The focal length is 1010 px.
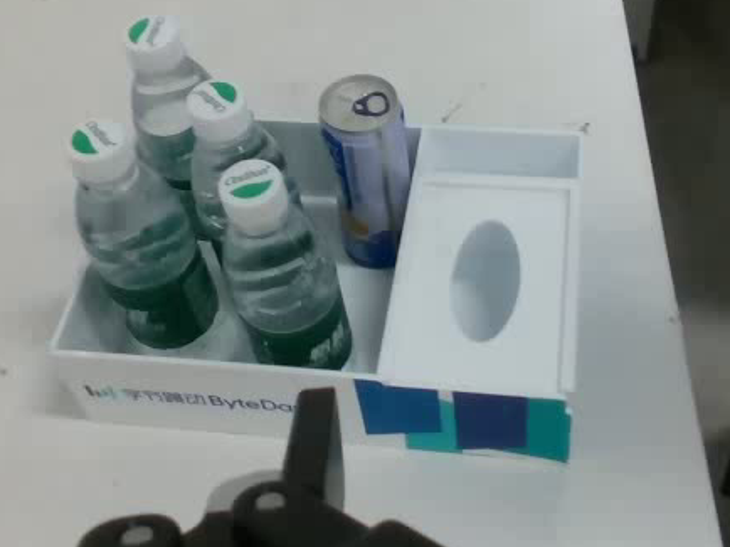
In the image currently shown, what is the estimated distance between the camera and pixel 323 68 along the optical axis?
828 mm

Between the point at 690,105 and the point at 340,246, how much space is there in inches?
40.40

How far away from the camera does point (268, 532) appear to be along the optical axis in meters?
0.128

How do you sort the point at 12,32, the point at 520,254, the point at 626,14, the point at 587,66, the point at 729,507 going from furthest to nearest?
the point at 626,14 → the point at 729,507 → the point at 12,32 → the point at 587,66 → the point at 520,254

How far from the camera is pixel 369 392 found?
1.851 feet

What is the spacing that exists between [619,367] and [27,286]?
405 mm

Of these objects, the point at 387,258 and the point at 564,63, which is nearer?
the point at 387,258

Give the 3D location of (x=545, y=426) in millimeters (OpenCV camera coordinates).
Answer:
(101, 86, 564)

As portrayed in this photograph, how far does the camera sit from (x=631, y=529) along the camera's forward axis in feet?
1.872

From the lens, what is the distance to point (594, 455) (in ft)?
1.967

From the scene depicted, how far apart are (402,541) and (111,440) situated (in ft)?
1.807

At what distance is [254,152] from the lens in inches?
21.96

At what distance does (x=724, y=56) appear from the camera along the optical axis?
161.4cm

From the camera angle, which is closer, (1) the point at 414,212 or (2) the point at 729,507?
(1) the point at 414,212

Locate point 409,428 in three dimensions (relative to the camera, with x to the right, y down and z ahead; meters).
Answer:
(0.026, 0.090, 0.591)

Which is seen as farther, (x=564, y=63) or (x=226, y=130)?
(x=564, y=63)

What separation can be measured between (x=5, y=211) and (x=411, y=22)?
1.166 feet

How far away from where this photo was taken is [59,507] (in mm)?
614

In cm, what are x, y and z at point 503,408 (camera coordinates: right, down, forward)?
(7.6, 7.4, 55.4)

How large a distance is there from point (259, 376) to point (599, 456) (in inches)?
8.11

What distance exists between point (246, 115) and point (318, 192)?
194mm

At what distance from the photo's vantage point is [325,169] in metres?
0.706

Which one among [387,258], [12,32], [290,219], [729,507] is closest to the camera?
[290,219]
